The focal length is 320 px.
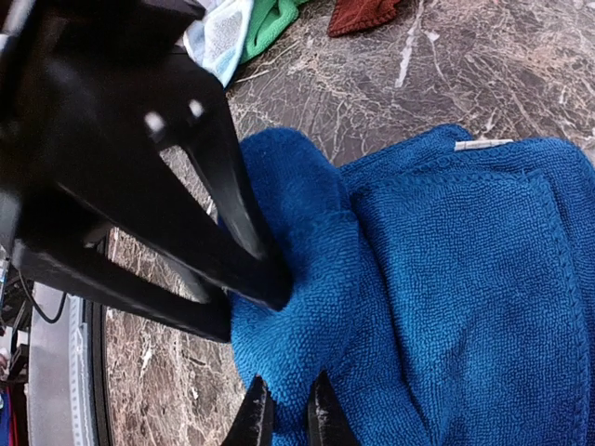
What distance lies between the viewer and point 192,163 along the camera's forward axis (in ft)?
0.340

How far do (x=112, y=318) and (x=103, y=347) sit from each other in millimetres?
34

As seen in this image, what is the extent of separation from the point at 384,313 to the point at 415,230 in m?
0.030

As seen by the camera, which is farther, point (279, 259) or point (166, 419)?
point (166, 419)

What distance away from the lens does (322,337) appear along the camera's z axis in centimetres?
8.3

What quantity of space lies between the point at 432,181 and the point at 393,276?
0.122 feet

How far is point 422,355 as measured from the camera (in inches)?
3.49

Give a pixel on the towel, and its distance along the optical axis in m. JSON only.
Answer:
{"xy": [446, 279], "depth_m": 0.094}

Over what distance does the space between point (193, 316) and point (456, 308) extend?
0.081 meters

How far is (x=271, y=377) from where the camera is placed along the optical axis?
0.077m

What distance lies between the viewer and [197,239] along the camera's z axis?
7.5cm

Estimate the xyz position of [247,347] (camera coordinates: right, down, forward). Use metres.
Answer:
(-0.012, 0.037, 0.089)

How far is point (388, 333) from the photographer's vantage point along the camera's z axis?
9.4 centimetres

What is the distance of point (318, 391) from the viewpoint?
0.244 feet

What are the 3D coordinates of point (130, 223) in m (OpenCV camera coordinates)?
(-0.034, 0.000, 0.063)

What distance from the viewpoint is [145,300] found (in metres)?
0.081

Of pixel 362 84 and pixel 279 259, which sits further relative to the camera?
pixel 362 84

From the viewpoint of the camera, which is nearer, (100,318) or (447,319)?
(447,319)
